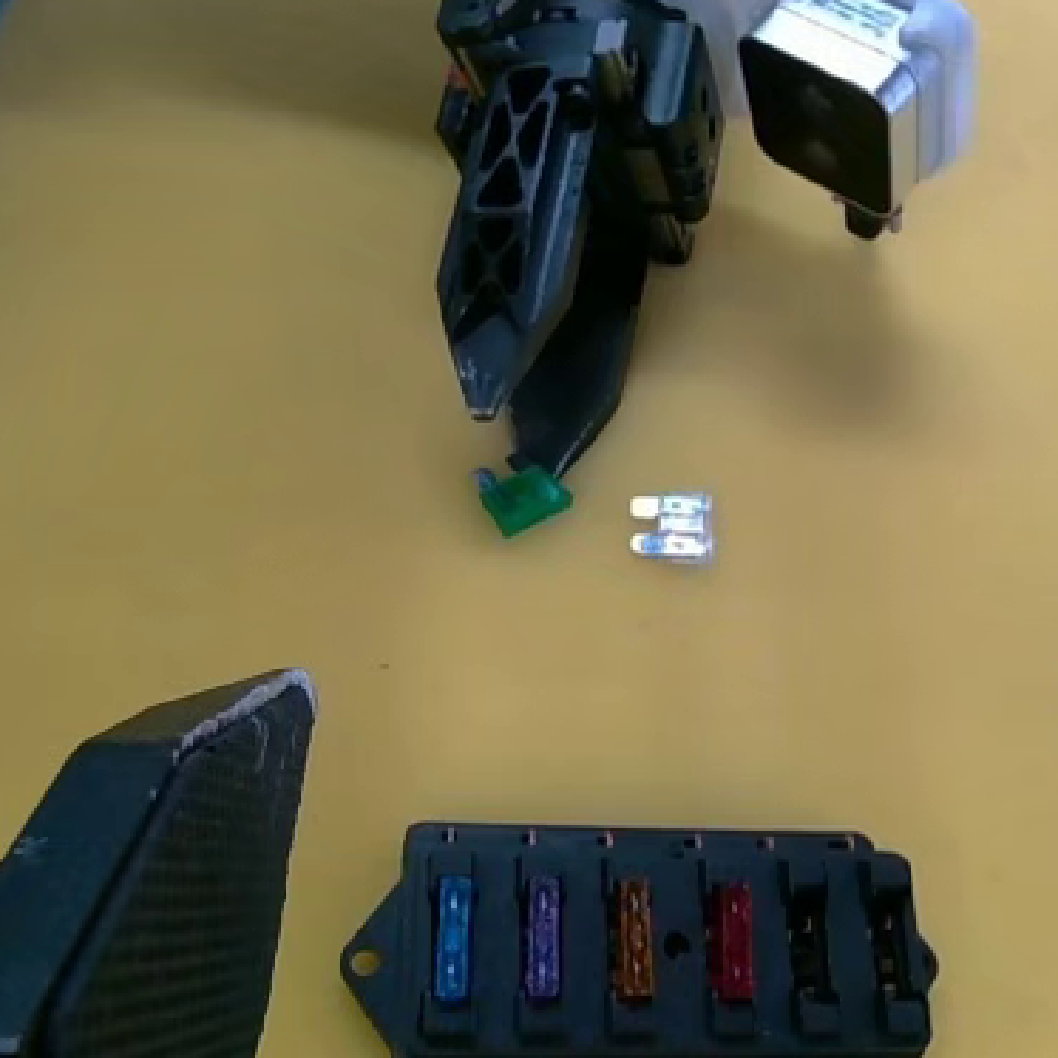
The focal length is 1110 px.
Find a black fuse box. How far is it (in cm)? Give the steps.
Pixel: (650, 965)
Edge pixels: (341, 970), (934, 970)
Apparent size = 934 - 341 = 593 px
Real size ≈ 10.4 cm
Depth = focal length · real size / apparent size = 1110 · 10.4 / 593 = 19.5 cm
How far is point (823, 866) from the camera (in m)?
0.197
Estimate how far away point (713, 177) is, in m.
0.271
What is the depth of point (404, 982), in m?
0.186
